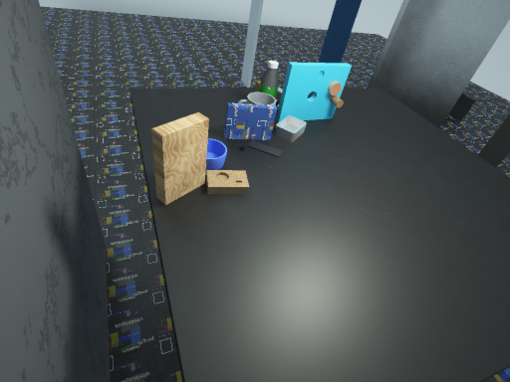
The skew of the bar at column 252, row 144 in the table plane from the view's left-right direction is 21°.
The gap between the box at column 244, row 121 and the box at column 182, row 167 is 19 cm.
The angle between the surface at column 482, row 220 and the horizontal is 0°.
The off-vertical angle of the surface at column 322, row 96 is 0°.
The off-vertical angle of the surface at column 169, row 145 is 0°.
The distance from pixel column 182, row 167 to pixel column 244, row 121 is 28 cm.
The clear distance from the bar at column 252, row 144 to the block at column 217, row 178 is 13 cm.
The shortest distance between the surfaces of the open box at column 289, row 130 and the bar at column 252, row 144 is 6 cm.
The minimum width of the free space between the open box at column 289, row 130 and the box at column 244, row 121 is 3 cm.
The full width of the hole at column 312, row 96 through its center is 3 cm.
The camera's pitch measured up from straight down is 49°.
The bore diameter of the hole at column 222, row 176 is 3 cm.
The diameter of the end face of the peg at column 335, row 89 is 4 cm.
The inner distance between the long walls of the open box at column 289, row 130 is 5 cm.
